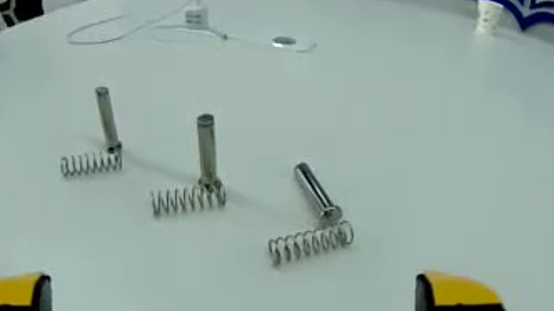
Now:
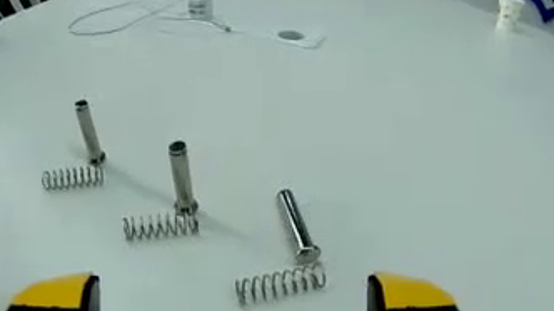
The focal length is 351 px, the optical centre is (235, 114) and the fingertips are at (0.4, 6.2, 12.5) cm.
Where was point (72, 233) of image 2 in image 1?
[95, 212]
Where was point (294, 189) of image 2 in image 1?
[309, 162]
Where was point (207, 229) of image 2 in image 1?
[232, 201]
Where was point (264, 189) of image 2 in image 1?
[280, 165]
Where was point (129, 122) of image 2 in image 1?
[141, 115]
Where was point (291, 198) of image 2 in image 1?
[308, 170]
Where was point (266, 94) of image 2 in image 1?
[269, 89]
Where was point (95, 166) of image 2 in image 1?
[113, 153]
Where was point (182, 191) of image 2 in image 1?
[207, 167]
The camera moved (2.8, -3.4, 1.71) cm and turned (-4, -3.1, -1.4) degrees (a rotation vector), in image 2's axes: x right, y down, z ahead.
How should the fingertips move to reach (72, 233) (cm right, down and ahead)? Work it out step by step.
Match in image 1: (95, 212)
Lens distortion: too large to triangulate
Estimated depth ≈ 22.0 cm
Right of the camera ≈ -11.5 cm
Down from the camera ≈ 8.4 cm
From the fingertips = (right, down, depth) − fingertips = (-11.5, 8.4, 22.0) − (0.4, 6.2, 12.5) = (-11.9, 2.2, 9.5) cm
Between the fingers? no
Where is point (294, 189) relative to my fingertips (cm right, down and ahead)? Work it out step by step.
Match in image 1: (309, 162)
Lens distortion: small
With the camera's turn undone = (309, 162) rotated by (4, 3.1, 1.4) degrees = (328, 140)
Disparity in y = 140 − 189 = -49 px
Pixels from centre = 140 − 114 = 26 px
Depth = (focal length × move down − pixels from centre × move ahead) / disparity = (351 × (-3.4) − 26 × 1.71) / (-49) = (-1193.4 − 44.46) / (-49) = -1237.86 / (-49) = 25.3 cm
Right of the camera ≈ 4.4 cm
Down from the camera ≈ 5.5 cm
From the fingertips = (right, down, depth) − fingertips = (4.4, 5.5, 25.3) − (0.4, 6.2, 12.5) = (4.0, -0.7, 12.8) cm
Between the fingers? no
